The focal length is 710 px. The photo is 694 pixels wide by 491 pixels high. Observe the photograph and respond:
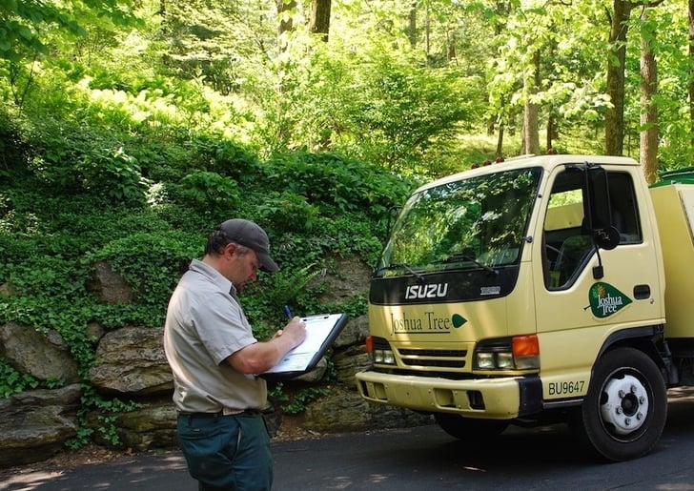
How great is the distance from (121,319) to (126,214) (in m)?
2.45

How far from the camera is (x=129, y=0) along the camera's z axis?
9.09m

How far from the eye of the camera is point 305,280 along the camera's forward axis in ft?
27.7

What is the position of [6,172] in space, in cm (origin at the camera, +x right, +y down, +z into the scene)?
(-462, -99, 959)

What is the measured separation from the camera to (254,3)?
25344mm

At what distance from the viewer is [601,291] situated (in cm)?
567

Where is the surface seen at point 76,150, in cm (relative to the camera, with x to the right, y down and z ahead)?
(-388, -137, 1016)

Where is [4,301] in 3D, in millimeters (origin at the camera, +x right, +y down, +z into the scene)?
(-3537, 580, 7305)

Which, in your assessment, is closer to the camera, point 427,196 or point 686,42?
point 427,196

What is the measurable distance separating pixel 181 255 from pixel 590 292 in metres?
4.76

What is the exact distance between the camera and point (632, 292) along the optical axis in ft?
19.2

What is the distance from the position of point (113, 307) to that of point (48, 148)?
3.53 m

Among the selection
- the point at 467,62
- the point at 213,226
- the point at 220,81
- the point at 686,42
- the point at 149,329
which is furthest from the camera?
the point at 467,62

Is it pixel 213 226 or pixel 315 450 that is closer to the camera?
pixel 315 450

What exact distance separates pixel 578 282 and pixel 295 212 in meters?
4.75

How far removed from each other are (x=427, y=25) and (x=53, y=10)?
82.4ft

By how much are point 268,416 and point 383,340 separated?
6.55 feet

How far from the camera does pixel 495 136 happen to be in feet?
102

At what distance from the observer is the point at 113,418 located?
711 centimetres

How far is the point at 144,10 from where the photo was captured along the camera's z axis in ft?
66.0

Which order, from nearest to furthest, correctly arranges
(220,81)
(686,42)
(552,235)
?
(552,235) < (686,42) < (220,81)

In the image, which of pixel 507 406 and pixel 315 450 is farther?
pixel 315 450

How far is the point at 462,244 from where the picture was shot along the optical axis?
232 inches
